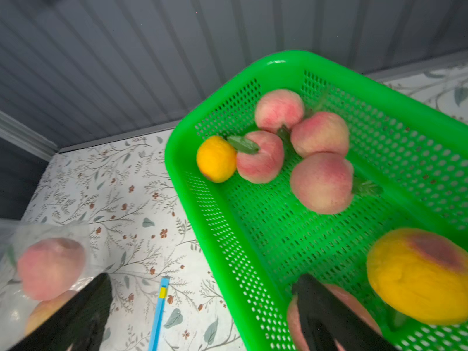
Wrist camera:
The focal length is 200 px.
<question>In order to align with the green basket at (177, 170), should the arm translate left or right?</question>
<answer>Left</answer>
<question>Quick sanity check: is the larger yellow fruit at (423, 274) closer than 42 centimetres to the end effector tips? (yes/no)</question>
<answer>Yes</answer>
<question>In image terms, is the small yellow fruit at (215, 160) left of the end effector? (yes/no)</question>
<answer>No</answer>
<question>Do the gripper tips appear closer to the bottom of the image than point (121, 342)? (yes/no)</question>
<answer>No</answer>
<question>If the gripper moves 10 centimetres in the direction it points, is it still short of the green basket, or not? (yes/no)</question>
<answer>Yes</answer>
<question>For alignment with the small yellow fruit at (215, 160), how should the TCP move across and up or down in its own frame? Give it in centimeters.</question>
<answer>Right 1.2 centimetres; down 3.0 centimetres</answer>
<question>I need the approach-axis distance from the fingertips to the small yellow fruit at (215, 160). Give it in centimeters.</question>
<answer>21.1 centimetres</answer>
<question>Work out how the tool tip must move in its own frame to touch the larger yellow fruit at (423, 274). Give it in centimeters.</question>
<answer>Right 17.9 centimetres; down 5.5 centimetres; forward 4.9 centimetres</answer>
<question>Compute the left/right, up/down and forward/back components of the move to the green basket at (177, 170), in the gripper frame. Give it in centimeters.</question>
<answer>Left 4.4 centimetres; down 4.0 centimetres; forward 19.7 centimetres</answer>
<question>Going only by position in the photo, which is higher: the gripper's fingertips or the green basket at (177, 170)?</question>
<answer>The green basket at (177, 170)</answer>
